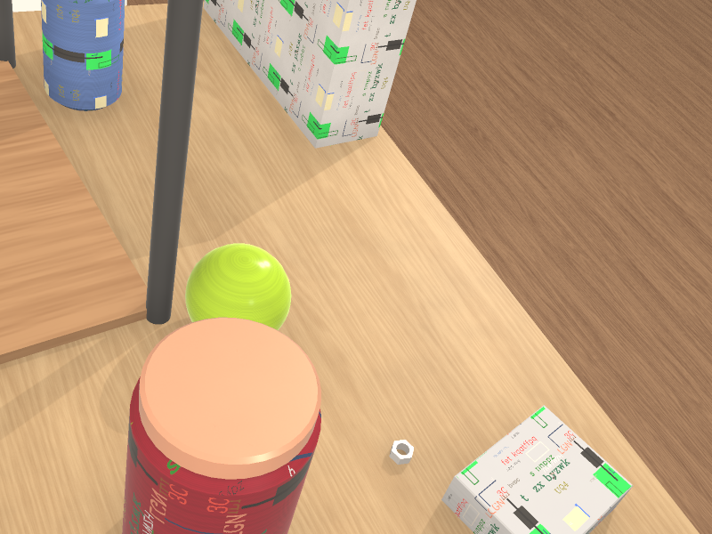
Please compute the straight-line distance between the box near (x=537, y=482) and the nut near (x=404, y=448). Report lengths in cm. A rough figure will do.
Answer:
8 cm
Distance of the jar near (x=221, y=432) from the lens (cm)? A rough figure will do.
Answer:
35 cm
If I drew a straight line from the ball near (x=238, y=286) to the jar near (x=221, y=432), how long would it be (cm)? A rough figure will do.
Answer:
18 cm
